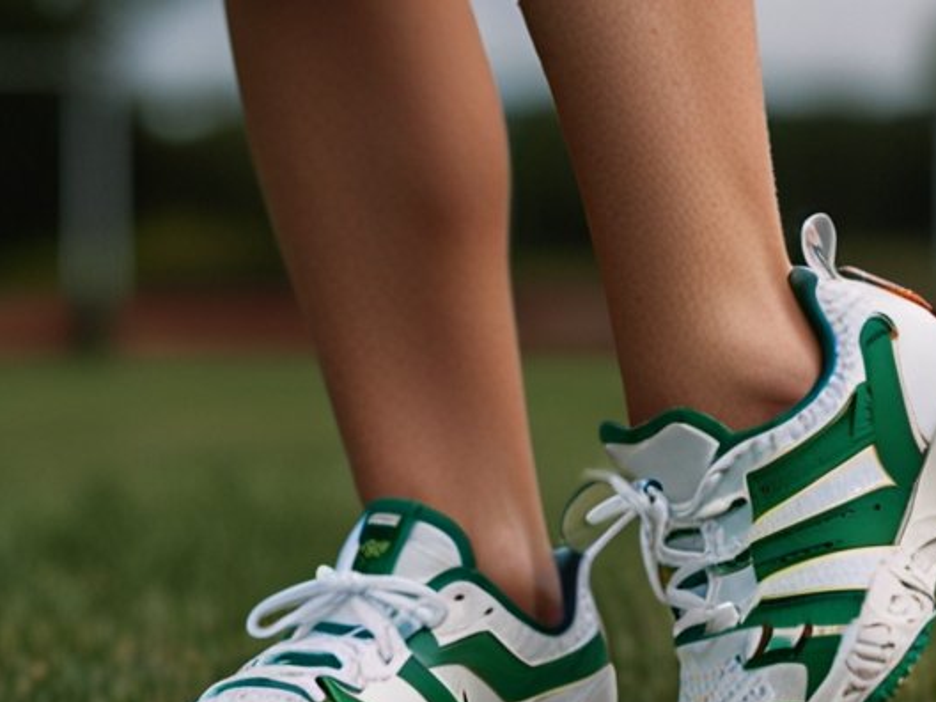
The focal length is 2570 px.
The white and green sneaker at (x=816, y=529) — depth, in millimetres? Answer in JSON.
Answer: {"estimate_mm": 1077}
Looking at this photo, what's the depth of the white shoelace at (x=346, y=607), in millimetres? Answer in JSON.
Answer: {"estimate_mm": 1150}
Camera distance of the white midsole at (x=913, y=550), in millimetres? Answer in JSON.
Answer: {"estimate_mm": 1084}
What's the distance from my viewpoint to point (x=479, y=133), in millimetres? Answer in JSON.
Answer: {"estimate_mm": 1218}
